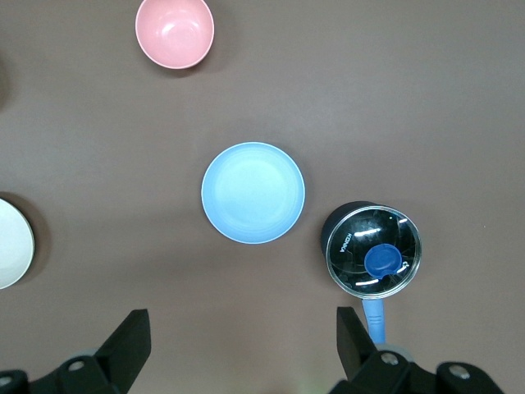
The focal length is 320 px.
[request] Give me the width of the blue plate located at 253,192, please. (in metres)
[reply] 0.203 metres
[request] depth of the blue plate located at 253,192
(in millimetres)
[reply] 637 millimetres
